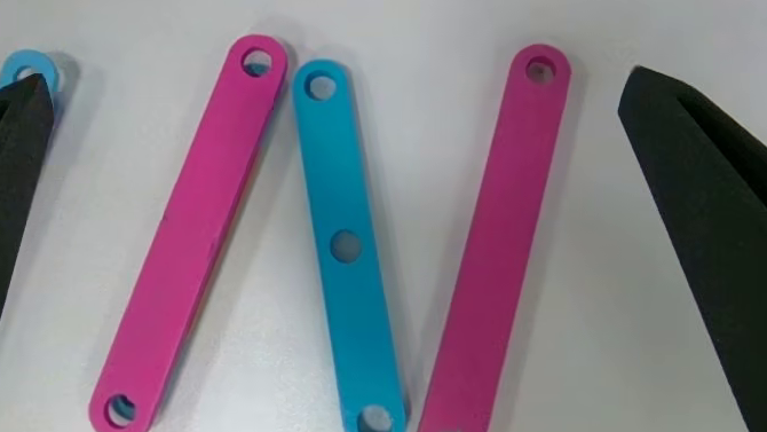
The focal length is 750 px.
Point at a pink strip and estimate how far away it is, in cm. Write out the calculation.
Location: (184, 252)
Opposite edges: (159, 227), (220, 251)
Apparent size = sqrt((220 - 159)^2 + (251 - 227)^2) = 66 px
True size: about 2.0 cm
Depth = focal length * true size / apparent size = 750 * 2.0 / 66 = 22.7 cm
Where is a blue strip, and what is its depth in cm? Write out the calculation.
Location: (368, 375)
Opposite edges: (318, 262), (377, 252)
Apparent size = sqrt((377 - 318)^2 + (262 - 252)^2) = 60 px
True size: about 1.7 cm
Depth = focal length * true size / apparent size = 750 * 1.7 / 60 = 21.2 cm
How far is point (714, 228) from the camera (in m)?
0.098
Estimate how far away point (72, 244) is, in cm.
24.2
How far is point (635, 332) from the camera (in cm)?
20.8
